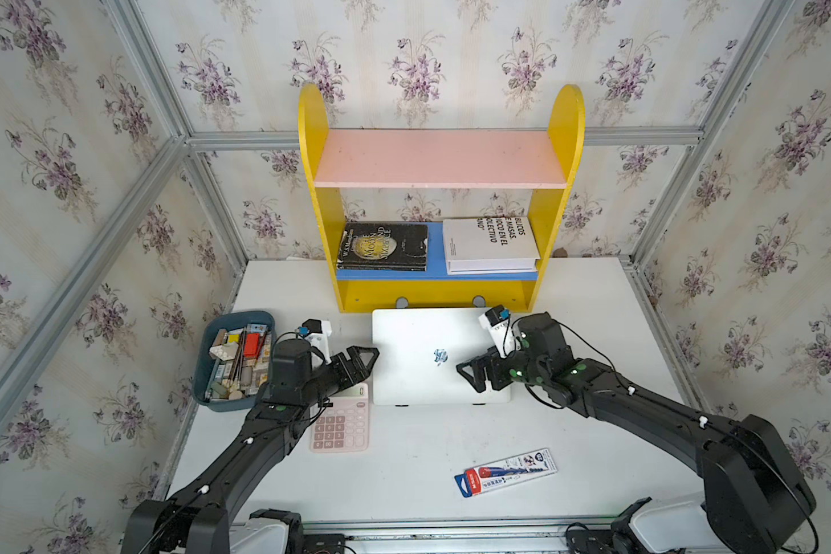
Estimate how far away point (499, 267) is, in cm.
100.8
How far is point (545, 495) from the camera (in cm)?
83.1
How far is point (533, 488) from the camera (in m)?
0.829
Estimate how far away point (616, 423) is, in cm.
57.7
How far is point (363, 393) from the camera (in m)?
0.922
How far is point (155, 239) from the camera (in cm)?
88.7
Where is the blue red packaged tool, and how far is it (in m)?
(518, 468), 0.836 m
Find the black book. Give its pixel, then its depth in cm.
(365, 245), 104.2 cm
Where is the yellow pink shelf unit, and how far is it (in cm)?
(422, 216), 117.5 cm
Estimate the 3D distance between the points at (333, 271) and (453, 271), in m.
0.285
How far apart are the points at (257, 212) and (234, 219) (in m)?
0.070
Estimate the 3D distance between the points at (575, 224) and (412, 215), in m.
0.471
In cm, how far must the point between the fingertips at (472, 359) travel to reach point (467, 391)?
7.8
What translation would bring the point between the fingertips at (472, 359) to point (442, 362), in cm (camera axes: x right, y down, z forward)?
-6.1, 1.6, 6.2
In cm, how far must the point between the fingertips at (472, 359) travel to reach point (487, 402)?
13.8
